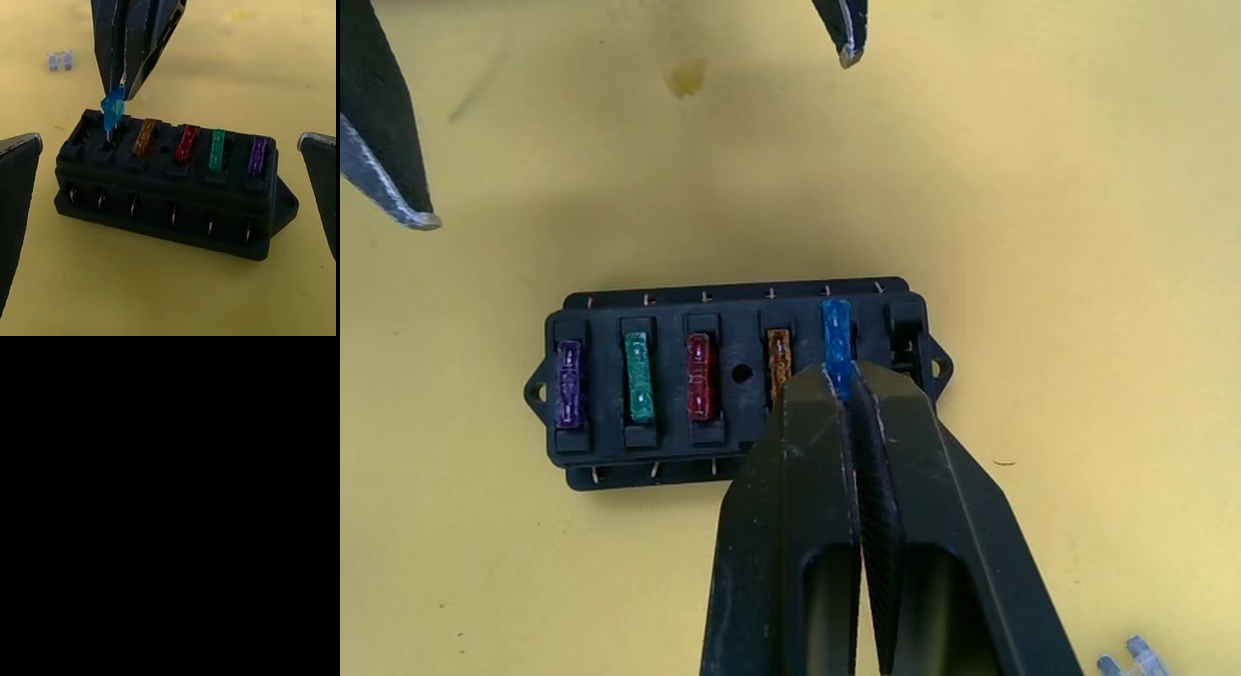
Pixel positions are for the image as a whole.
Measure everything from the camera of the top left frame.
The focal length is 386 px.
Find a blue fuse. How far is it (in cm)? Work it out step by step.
Location: (113, 112)
Opposite edges: (112, 89), (112, 134)
Size in the image = 134 - 89 = 45 px
Real size ~ 2.0 cm
Distance from the camera = focal length * real size / size in the image = 386 * 2.0 / 45 = 17.2 cm
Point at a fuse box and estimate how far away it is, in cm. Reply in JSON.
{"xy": [168, 189], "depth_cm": 14.6}
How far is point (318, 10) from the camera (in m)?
0.295
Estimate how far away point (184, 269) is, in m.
0.149
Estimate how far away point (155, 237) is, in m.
0.159
